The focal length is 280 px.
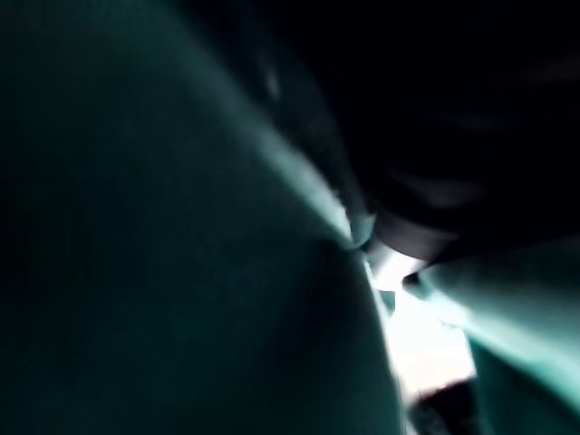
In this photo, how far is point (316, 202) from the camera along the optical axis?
2.69 inches

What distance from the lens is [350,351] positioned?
59 mm

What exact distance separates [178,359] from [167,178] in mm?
30

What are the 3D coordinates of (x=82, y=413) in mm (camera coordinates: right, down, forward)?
(-25, 21, 33)

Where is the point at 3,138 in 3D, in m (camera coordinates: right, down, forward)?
(-0.038, -0.013, 0.037)

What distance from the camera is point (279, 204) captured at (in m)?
0.06

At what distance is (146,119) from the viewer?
48 millimetres

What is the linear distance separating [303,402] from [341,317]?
20 mm

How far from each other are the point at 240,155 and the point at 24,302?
0.04 meters

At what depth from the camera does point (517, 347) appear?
57 millimetres

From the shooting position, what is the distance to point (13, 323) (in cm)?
3.3

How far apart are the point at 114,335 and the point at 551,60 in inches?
3.09

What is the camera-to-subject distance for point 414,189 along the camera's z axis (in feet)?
0.20

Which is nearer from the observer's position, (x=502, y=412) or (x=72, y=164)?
(x=72, y=164)

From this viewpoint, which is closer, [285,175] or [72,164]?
[72,164]

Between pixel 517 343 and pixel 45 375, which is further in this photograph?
pixel 517 343

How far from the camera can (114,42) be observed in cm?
4.5

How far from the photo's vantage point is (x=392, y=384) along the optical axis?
0.06 m

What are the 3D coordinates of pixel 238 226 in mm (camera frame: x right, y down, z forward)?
(-12, -2, 56)

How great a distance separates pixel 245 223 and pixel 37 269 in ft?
0.10

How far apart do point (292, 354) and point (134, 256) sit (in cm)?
3.1
